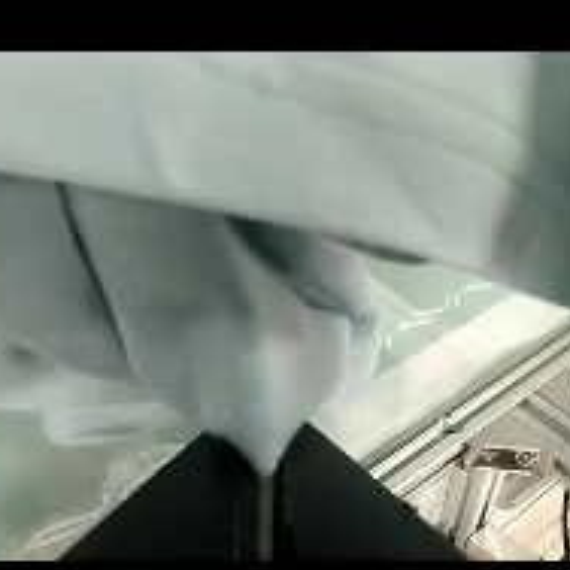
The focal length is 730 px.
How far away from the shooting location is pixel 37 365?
0.16 m

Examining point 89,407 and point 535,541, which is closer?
point 89,407

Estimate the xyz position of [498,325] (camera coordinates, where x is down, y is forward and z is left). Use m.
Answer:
(0.018, 0.318, -0.093)

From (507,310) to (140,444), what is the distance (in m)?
0.18

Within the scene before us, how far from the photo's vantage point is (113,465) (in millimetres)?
198

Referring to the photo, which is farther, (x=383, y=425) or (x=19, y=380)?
(x=383, y=425)

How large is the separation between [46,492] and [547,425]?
23.8cm

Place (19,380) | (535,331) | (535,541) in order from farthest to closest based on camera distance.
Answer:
(535,541) → (535,331) → (19,380)

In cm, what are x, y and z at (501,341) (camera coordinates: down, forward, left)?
(2.5, 32.8, -9.7)

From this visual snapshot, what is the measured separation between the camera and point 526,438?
1.097 ft

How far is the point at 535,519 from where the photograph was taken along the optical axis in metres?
0.50

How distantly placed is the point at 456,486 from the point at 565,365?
0.08 meters

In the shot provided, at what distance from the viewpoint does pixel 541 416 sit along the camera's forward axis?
34.2 centimetres

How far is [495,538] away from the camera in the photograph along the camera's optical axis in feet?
1.41

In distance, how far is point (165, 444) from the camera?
0.21m

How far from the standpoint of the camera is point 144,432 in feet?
0.65

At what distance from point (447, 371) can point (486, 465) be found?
5.9cm

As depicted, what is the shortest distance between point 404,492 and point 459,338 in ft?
0.26

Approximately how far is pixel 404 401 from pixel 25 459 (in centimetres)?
16.6

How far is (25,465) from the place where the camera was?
0.583 feet

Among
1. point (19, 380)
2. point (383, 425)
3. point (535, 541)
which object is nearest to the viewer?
point (19, 380)

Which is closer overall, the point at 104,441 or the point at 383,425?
the point at 104,441

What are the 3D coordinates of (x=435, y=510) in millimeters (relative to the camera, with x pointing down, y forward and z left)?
(119, 380, -79)
